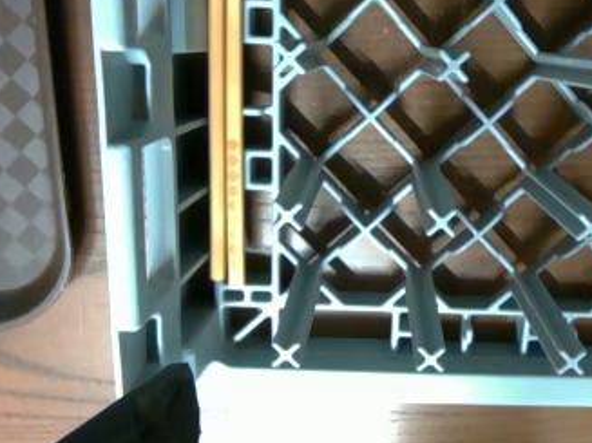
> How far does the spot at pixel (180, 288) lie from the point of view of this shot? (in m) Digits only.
0.257
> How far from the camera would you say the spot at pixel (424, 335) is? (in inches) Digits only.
8.8
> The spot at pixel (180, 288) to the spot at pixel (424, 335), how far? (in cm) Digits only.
10.3
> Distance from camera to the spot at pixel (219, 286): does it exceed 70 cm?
No
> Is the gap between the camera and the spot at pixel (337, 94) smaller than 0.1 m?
No
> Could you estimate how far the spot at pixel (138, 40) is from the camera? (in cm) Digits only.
20.0
